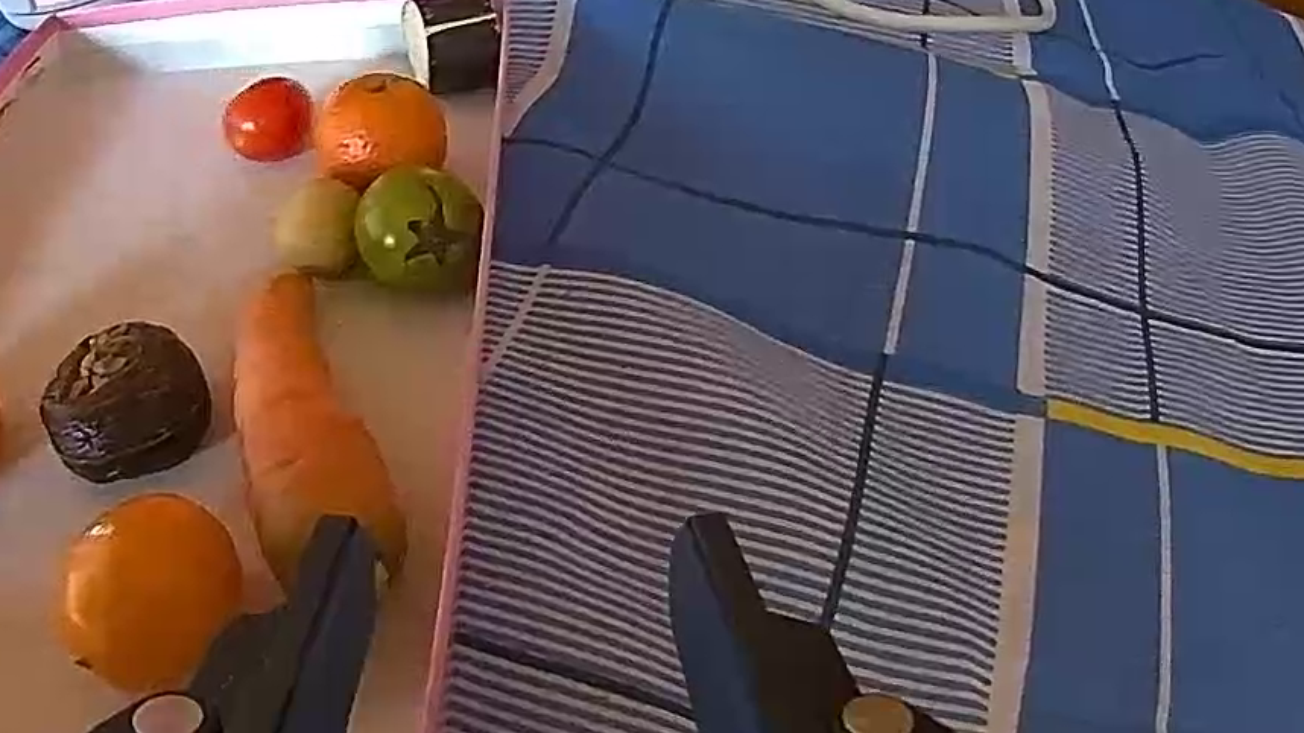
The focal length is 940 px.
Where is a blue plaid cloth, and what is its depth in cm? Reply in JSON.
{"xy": [1167, 370], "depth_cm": 20.8}
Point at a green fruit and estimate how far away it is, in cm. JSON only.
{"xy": [417, 219], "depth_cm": 22.2}
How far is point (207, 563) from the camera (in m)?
0.161
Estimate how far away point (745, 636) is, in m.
0.090
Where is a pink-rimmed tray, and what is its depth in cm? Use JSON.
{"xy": [87, 198], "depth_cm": 28.2}
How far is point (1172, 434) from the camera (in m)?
0.193
